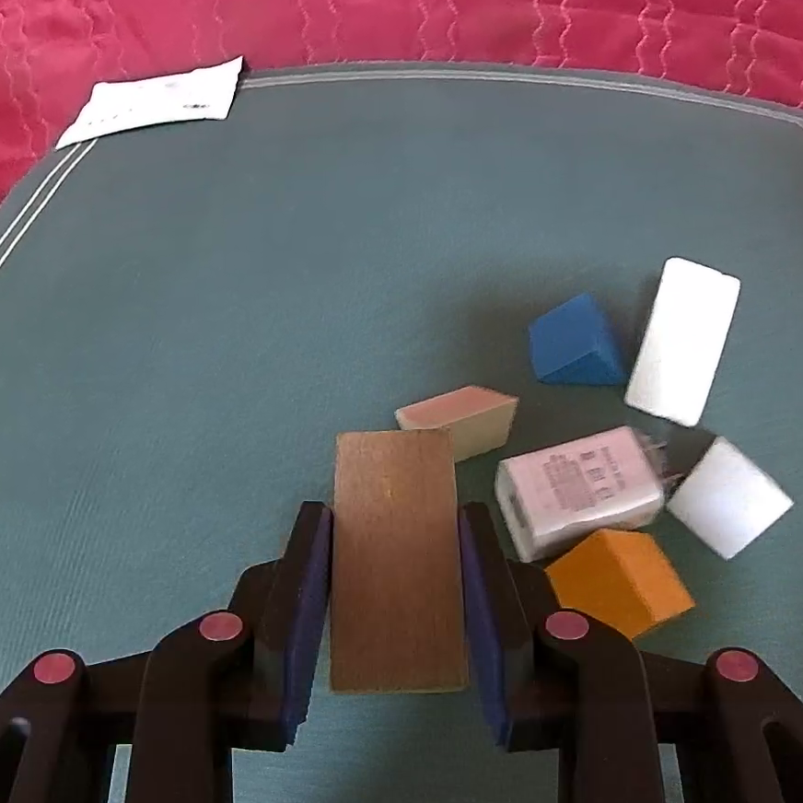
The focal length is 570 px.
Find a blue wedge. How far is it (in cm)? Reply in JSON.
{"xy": [576, 343], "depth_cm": 19.8}
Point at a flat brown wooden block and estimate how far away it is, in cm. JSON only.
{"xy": [397, 562], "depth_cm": 10.8}
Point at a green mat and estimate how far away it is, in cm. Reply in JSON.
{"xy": [137, 385], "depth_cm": 20.9}
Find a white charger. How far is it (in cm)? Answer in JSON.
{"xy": [576, 486], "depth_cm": 15.2}
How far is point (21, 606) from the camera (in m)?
0.145
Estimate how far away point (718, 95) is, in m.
0.428
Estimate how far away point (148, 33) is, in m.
0.404
